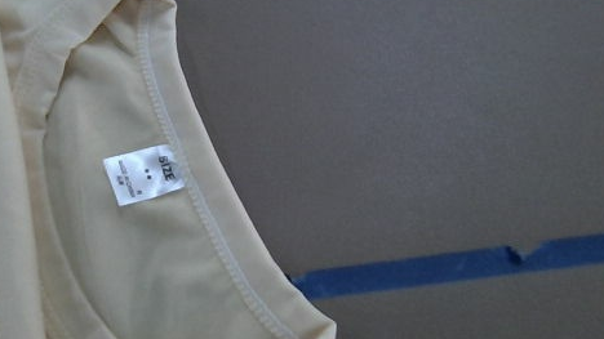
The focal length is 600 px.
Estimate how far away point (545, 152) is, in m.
0.214
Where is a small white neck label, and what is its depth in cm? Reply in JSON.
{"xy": [145, 174], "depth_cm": 22.2}
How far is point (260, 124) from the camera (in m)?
0.232
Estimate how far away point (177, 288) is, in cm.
20.3
